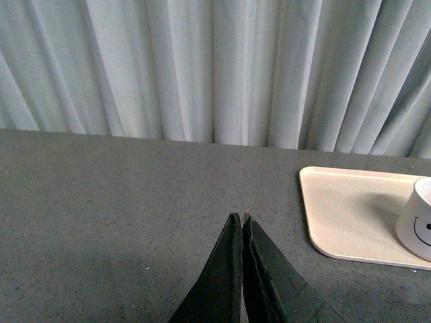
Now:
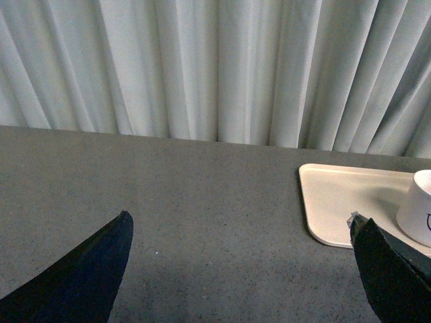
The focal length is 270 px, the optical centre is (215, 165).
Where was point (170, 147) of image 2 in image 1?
[164, 150]
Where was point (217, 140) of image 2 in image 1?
[213, 141]
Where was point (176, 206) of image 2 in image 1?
[169, 215]
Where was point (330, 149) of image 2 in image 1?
[331, 150]
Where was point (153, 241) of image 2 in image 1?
[143, 255]
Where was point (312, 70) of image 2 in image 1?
[312, 67]
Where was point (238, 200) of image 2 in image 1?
[235, 207]
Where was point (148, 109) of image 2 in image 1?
[141, 109]
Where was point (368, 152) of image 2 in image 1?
[371, 153]
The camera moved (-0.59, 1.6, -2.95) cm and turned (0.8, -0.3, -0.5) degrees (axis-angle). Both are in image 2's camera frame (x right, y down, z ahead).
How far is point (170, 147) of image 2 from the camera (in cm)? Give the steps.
In image 1: (164, 150)
Lens distortion: small
Corrected for the turn = (164, 150) rotated by (-0.8, 0.3, 0.5) degrees = (166, 153)
Shift in y = 153 - 147 = 6 px, too small to triangulate
Depth: about 66.7 cm
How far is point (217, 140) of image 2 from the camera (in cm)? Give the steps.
In image 1: (213, 141)
Lens distortion: small
Corrected for the turn = (213, 141) rotated by (-0.8, 0.3, 0.5) degrees = (215, 145)
Shift in y = 145 - 140 = 5 px, too small to triangulate
Depth: about 72.0 cm
